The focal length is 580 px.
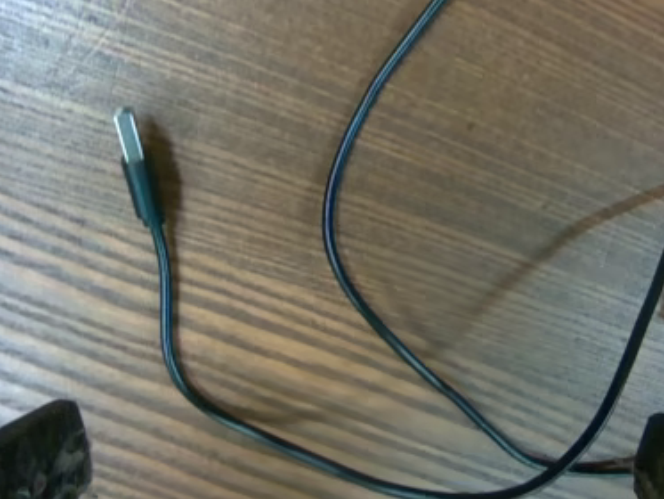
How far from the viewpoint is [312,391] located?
0.186 m

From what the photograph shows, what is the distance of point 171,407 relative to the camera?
18.2cm

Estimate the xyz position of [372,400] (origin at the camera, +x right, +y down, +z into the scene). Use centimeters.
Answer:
(1.4, 4.9, 18.9)

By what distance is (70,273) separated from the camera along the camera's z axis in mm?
171

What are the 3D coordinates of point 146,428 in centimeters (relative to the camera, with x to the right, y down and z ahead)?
(-5.6, 5.5, 18.2)

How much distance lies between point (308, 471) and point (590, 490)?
10.4 centimetres

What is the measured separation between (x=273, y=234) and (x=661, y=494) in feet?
0.394

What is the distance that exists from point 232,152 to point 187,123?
1.5 centimetres

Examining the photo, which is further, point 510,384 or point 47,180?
point 510,384

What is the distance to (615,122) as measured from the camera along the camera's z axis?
7.19 inches

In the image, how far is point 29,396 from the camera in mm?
176

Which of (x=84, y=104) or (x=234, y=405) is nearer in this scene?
(x=84, y=104)

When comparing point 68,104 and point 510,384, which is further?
point 510,384

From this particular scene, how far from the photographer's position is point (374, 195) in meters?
0.177

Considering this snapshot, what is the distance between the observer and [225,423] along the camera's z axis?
184 mm

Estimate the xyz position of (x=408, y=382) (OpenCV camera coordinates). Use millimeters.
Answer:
(25, 43, 190)

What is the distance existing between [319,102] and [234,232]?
0.046 meters

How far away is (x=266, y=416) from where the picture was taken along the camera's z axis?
18.6cm

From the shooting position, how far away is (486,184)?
18.1 centimetres

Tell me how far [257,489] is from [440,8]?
0.529ft

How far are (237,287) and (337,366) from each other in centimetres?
4.0
